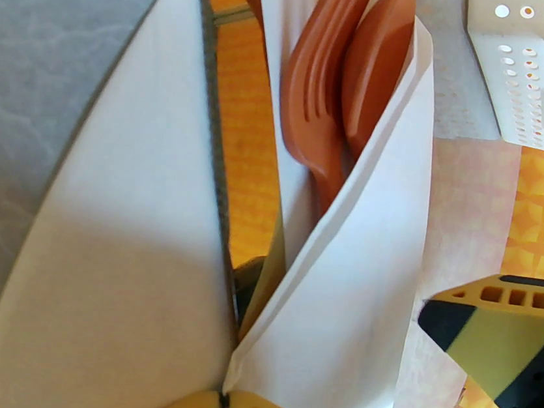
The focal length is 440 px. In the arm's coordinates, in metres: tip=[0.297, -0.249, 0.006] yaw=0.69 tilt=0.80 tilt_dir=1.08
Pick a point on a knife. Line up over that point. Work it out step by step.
Knife: pixel (240, 96)
Going straight down, the gripper lands at: (188, 387)
Error right in the image ≈ 0.007 m
Error up in the image ≈ 0.063 m
Image right, in the arm's axes = (cos(yaw), sin(yaw)) = (cos(0.69), sin(0.69)) = (0.771, 0.637)
Image up, in the arm's axes = (-sin(yaw), cos(yaw)) = (-0.637, 0.771)
Move = error right · image right + error up · image up = 0.007 · (0.771, 0.637) + 0.063 · (-0.637, 0.771) = (-0.035, 0.053) m
New position = tip + move = (0.297, -0.249) + (-0.035, 0.053) = (0.262, -0.196) m
Length of the move = √((-0.035)² + 0.053²) = 0.064 m
Lined up to begin with (within 0.02 m)? 0.064 ≥ 0.02, so no
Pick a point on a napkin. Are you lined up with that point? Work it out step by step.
Napkin: pixel (116, 259)
Going straight down, the gripper lands at: (188, 387)
Error right in the image ≈ -0.019 m
Error up in the image ≈ 0.038 m
Image right, in the arm's axes = (cos(yaw), sin(yaw)) = (cos(0.69), sin(0.69)) = (0.771, 0.637)
Image up, in the arm's axes = (-sin(yaw), cos(yaw)) = (-0.637, 0.771)
Move = error right · image right + error up · image up = -0.019 · (0.771, 0.637) + 0.038 · (-0.637, 0.771) = (-0.039, 0.017) m
New position = tip + move = (0.297, -0.249) + (-0.039, 0.017) = (0.258, -0.232) m
Length of the move = √((-0.039)² + 0.017²) = 0.043 m
Lined up (within 0.02 m)? 0.043 ≥ 0.02, so no
